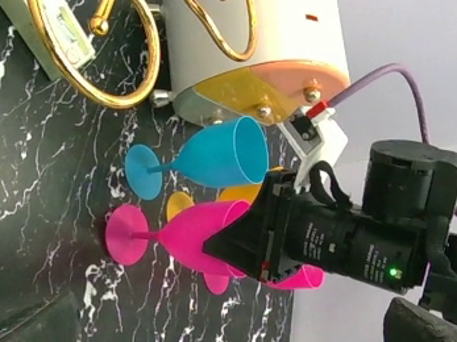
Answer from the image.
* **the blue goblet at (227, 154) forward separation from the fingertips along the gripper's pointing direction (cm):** 36.7
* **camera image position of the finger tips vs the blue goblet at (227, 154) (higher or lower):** lower
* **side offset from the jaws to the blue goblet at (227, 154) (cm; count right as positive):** -0.9
